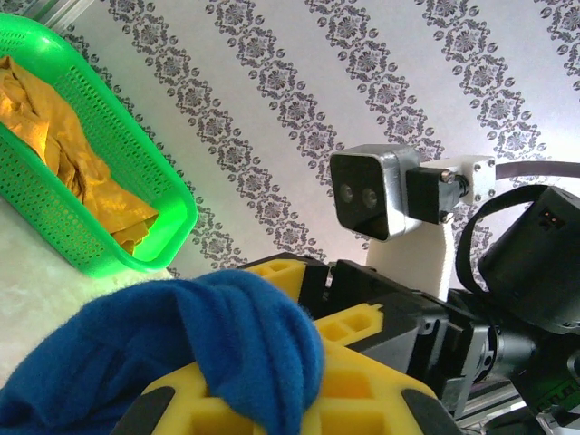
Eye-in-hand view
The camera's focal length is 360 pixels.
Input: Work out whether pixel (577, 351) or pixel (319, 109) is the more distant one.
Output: pixel (319, 109)
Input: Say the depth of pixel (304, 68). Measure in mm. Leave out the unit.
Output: 574
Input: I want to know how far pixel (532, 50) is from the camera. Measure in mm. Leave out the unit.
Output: 526
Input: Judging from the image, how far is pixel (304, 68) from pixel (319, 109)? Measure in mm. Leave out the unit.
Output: 68
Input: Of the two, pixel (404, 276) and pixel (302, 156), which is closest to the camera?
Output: pixel (404, 276)
